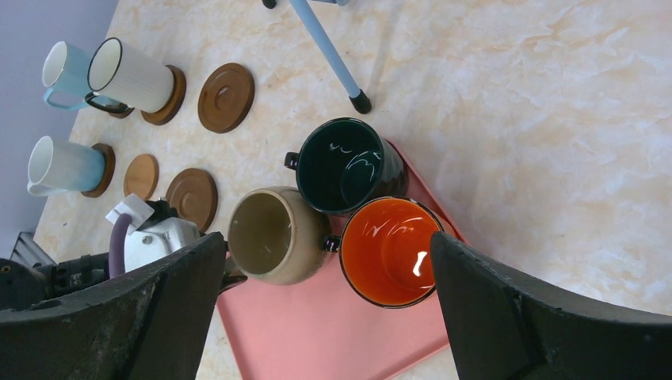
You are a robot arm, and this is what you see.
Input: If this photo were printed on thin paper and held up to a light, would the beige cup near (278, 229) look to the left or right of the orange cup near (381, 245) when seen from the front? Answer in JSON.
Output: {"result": "left"}
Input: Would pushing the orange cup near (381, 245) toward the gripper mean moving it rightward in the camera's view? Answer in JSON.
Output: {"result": "no"}
